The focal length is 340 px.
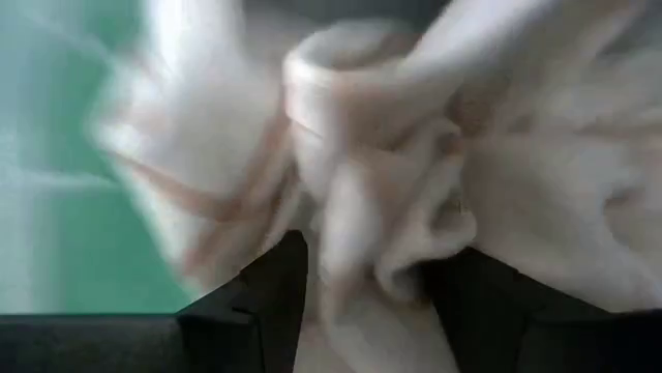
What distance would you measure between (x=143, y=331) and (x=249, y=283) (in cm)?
3.4

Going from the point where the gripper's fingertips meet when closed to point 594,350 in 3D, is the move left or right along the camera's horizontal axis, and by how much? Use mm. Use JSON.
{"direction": "right", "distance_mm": 25}

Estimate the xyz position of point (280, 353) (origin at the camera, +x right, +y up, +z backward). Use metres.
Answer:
(-0.012, -0.036, -0.073)

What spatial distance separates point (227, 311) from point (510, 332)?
0.05 m

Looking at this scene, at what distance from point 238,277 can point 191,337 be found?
0.116 feet

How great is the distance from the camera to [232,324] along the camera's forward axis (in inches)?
1.88

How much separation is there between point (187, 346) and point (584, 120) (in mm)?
133

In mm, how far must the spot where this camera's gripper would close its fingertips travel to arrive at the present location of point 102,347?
82

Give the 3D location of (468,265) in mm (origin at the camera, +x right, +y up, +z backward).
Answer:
(32, -18, -79)

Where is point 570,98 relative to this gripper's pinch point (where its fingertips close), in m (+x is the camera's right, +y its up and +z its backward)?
(0.070, 0.050, -0.003)

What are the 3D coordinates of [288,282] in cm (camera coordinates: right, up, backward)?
(-1.1, -2.1, -7.6)

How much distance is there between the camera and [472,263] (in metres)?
0.08

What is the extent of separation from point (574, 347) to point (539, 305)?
0.043 ft

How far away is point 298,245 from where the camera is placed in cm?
9.1

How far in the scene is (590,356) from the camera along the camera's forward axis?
0.147 feet

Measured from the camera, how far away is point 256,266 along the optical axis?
77mm

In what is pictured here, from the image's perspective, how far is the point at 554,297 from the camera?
0.06 m

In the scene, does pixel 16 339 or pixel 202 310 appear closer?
pixel 16 339

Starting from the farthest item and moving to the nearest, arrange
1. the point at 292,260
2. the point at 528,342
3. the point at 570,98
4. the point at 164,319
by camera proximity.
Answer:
1. the point at 570,98
2. the point at 292,260
3. the point at 528,342
4. the point at 164,319

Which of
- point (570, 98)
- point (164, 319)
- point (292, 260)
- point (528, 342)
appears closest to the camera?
point (164, 319)

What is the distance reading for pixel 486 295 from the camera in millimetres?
70

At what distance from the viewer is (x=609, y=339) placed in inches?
1.66

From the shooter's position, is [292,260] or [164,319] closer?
[164,319]

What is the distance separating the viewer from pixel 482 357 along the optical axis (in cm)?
7.2

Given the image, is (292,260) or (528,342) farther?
(292,260)

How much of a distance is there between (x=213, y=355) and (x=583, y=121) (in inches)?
5.11
